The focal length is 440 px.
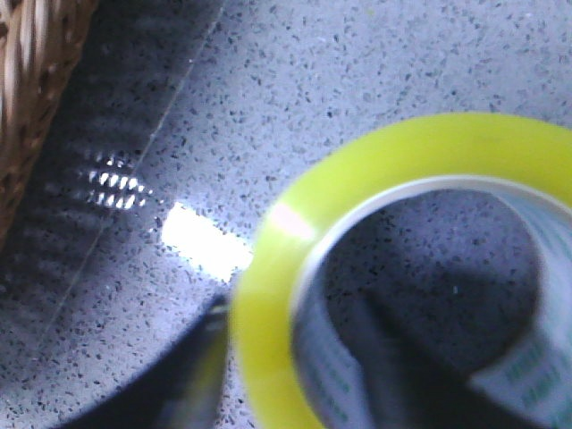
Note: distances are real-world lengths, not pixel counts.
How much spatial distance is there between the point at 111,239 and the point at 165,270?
1.02 inches

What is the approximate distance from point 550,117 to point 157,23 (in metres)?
0.148

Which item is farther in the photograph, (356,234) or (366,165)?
(356,234)

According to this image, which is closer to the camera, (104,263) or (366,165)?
(366,165)

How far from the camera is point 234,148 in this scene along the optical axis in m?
0.168

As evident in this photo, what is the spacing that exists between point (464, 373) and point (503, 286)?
90 mm

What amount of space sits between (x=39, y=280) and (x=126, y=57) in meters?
0.097

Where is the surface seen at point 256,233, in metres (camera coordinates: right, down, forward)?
(-0.013, 0.011, 0.167)

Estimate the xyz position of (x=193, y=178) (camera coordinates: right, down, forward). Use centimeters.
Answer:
(-3.7, -1.1, 17.0)

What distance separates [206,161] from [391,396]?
10.5cm

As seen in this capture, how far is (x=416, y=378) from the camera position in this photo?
0.096 metres

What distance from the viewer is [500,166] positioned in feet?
0.355

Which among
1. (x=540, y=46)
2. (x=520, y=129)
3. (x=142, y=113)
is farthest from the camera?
(x=142, y=113)

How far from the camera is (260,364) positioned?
123mm

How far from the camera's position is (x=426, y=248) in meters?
0.157

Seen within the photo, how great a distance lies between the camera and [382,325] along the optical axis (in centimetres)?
12.2

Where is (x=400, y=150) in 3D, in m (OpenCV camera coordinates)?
(0.028, -0.014, 0.111)

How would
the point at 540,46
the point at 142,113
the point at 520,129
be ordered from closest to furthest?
the point at 520,129, the point at 540,46, the point at 142,113

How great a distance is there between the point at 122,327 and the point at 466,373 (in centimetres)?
14.2

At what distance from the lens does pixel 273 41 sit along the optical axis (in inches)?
6.50

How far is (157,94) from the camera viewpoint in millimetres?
172

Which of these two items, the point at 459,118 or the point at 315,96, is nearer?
the point at 459,118

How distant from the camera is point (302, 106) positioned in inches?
6.44
